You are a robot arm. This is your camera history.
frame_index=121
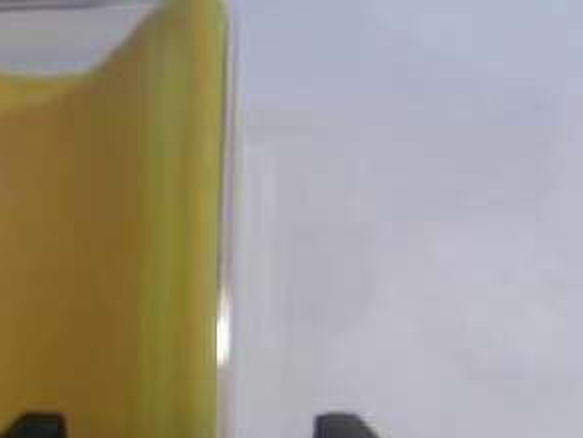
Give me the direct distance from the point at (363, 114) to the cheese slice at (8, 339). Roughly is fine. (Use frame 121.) Approx. 0.09 metres
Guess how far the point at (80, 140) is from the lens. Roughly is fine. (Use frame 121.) Approx. 0.15 metres
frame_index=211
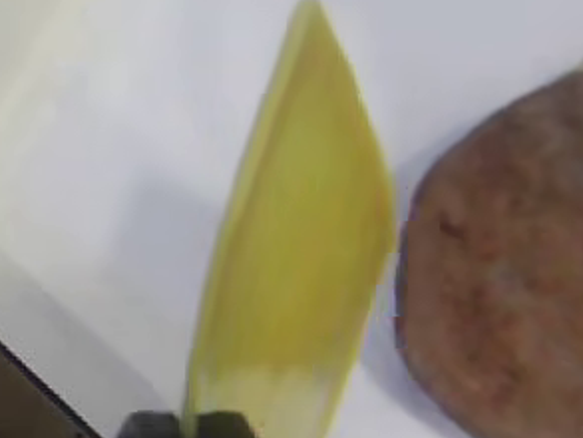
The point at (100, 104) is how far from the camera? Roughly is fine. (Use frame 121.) Approx. 0.15 metres
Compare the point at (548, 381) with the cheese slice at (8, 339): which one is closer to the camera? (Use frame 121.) The cheese slice at (8, 339)
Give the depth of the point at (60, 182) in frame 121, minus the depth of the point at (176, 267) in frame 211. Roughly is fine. -0.12 metres
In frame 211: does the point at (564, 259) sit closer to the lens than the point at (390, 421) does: Yes
